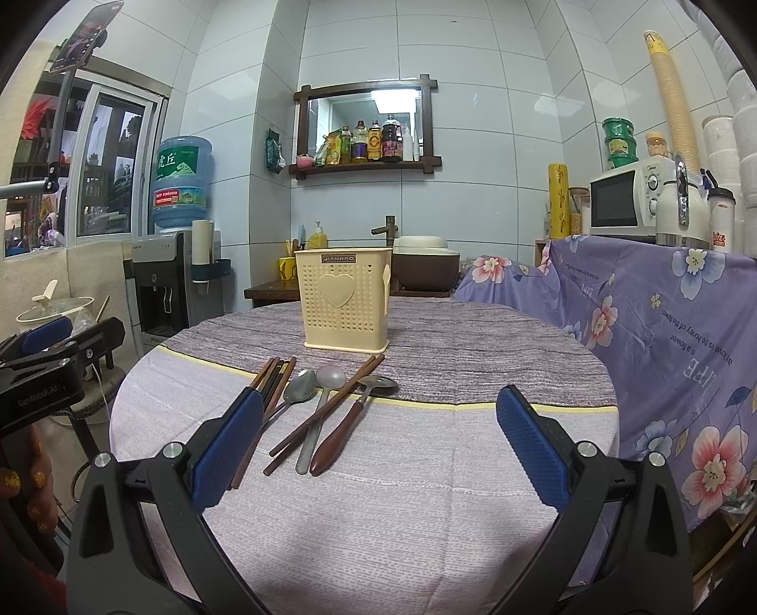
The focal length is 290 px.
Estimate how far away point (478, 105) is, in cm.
119.9
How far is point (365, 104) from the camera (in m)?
1.291
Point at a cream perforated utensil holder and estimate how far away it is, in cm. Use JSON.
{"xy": [343, 285], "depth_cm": 41.9}
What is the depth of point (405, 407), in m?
0.290
